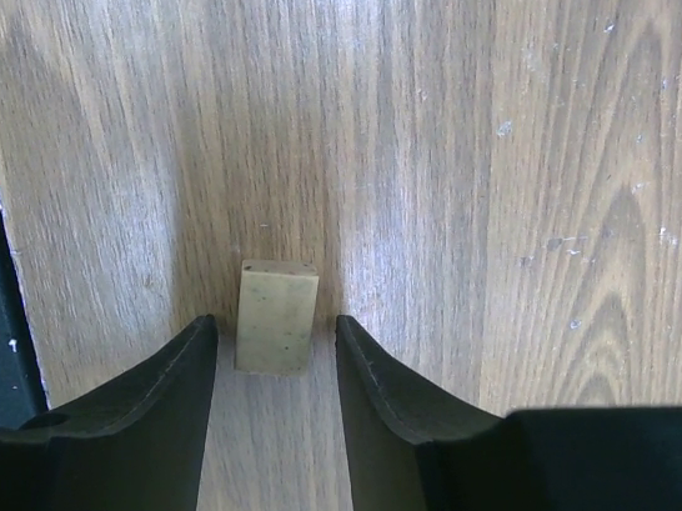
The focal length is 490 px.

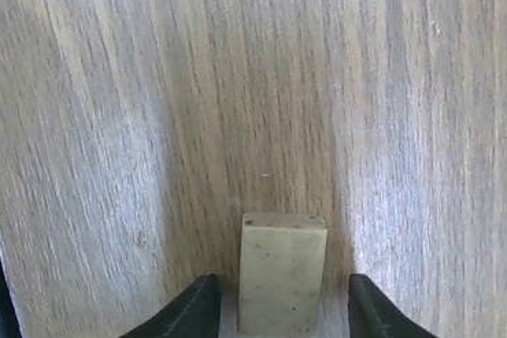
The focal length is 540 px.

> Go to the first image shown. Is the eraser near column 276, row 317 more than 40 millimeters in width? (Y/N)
N
